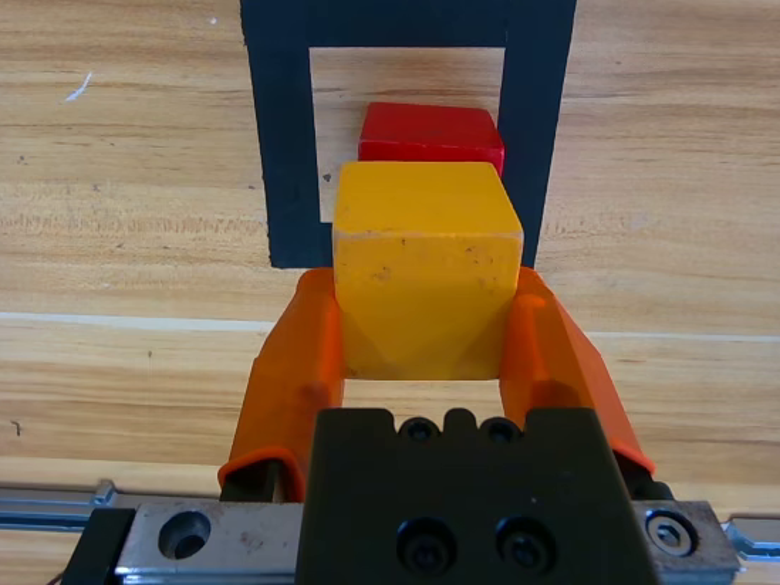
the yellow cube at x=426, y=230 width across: 4.1 cm
